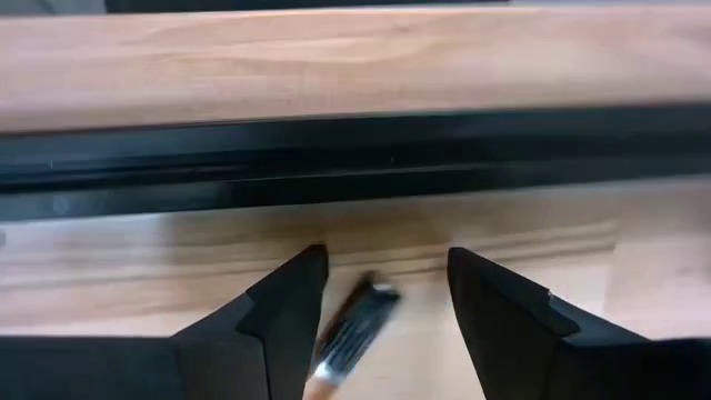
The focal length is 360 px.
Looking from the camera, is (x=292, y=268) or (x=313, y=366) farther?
(x=313, y=366)

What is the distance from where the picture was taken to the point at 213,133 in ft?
0.26

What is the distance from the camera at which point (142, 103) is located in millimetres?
84

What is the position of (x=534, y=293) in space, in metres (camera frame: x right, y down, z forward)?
(0.037, 0.019, 0.075)

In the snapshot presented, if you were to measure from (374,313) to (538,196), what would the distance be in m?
0.06

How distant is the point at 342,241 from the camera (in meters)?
0.10

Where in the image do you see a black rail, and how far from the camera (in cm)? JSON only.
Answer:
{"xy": [332, 156], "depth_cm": 8.0}

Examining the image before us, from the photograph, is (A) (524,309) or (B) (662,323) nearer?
(A) (524,309)

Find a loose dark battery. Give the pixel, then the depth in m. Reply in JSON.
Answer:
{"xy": [354, 332], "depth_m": 0.107}

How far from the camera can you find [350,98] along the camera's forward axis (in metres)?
0.09

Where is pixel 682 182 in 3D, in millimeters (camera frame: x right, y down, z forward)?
(94, -6, 103)

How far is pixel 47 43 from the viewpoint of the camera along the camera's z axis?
81mm

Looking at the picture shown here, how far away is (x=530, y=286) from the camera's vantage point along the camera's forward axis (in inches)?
3.10

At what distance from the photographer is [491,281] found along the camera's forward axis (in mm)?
81

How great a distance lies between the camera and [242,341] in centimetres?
5.3

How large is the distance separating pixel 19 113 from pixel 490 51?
0.11 m

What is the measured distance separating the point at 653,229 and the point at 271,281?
0.11 meters

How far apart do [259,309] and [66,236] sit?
6.8cm
